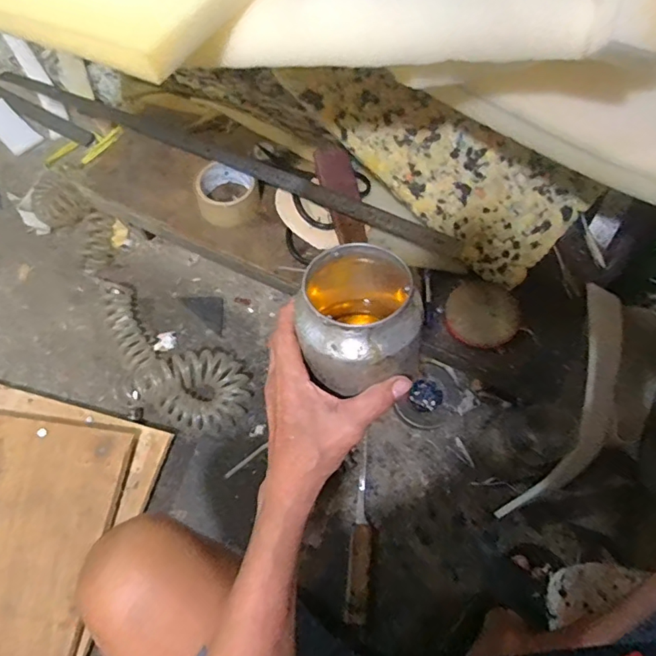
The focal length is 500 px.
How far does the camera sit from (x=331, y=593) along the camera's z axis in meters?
0.74

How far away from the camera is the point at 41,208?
3.177ft

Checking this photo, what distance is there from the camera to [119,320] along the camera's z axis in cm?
90.2

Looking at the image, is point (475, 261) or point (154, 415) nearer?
point (475, 261)

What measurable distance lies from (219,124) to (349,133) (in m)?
0.32

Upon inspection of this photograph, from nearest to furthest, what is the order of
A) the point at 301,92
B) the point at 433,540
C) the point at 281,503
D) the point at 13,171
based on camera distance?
the point at 281,503
the point at 301,92
the point at 433,540
the point at 13,171

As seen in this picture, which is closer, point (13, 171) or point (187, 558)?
point (187, 558)

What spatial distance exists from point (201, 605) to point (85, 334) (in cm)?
66.5

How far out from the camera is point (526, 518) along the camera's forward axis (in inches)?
31.19

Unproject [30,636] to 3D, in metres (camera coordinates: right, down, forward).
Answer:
(-0.403, 0.418, 0.675)

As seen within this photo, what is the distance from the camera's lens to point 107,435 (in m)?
0.76

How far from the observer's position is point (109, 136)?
3.507ft

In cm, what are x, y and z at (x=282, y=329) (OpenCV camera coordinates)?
(-3.6, 0.1, 39.8)

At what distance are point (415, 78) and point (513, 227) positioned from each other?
1.087ft

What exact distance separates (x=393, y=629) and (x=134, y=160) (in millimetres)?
839

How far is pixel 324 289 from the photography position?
452 millimetres

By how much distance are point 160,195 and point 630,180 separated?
65.3cm

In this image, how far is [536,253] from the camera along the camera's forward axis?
28.37 inches

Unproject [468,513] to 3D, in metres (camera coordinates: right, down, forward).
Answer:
(0.227, 0.299, 0.803)

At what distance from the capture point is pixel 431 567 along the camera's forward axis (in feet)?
2.52

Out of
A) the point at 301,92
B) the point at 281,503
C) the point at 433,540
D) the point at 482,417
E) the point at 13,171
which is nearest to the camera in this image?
the point at 281,503

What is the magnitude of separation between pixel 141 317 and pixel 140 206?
231 millimetres

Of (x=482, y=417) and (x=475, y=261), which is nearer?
(x=475, y=261)
